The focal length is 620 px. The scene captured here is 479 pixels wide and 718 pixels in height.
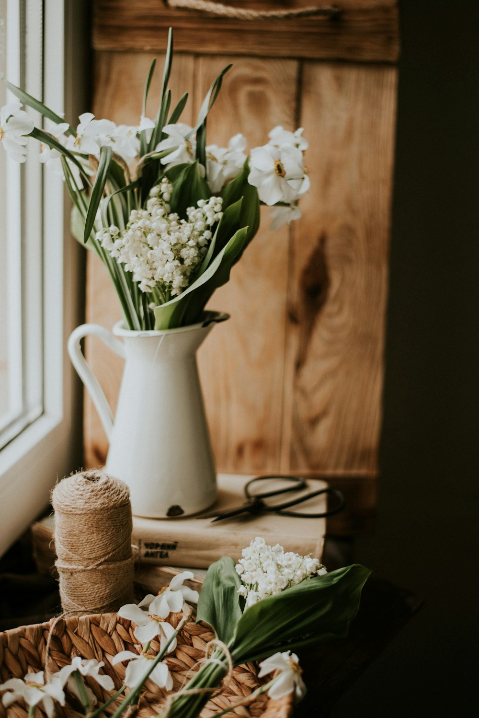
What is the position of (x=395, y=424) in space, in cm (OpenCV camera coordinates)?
(38, 16, 150)

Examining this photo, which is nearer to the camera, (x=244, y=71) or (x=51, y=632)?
(x=51, y=632)

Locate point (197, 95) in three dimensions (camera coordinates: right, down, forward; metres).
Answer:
(-0.07, -0.44, 1.04)

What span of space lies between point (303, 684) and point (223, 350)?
2.06ft

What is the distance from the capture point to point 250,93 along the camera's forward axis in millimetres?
1042

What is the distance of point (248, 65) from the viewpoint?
1.03 metres

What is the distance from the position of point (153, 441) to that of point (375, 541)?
909 mm

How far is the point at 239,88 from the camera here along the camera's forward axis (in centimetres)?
104

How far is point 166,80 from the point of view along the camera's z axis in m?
0.75

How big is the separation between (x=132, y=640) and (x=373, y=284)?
2.33 ft

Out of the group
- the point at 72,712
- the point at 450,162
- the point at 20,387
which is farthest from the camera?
the point at 450,162

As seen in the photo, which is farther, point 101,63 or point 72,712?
point 101,63

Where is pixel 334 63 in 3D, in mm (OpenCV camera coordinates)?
(157, -490, 1030)

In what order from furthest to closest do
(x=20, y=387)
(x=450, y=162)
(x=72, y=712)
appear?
(x=450, y=162), (x=20, y=387), (x=72, y=712)

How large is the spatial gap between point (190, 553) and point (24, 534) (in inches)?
10.3

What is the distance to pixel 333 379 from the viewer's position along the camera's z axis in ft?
3.69

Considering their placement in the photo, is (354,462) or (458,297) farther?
(458,297)

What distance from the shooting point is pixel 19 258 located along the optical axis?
3.18 ft

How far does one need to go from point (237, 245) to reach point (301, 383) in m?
0.46

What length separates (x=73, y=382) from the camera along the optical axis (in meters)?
1.13

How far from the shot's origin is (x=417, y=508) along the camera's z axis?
1.55m

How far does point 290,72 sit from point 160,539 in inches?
30.3

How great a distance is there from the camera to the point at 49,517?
0.86 metres
